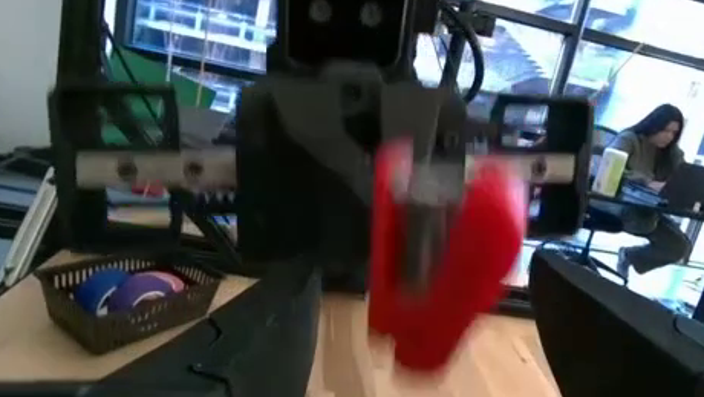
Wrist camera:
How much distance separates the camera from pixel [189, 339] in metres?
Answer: From where the picture was taken, pixel [189, 339] is about 0.069 meters away.
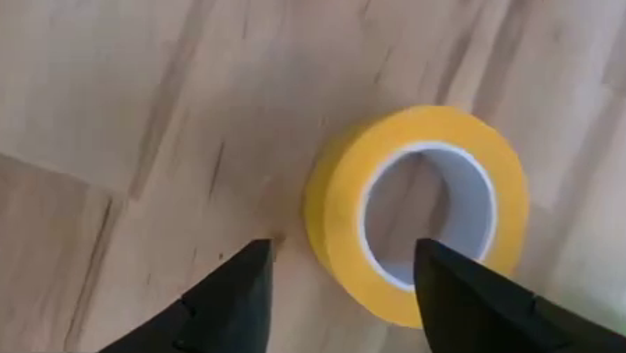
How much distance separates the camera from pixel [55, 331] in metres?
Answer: From where the picture was taken, pixel [55, 331] is about 0.130 meters away.
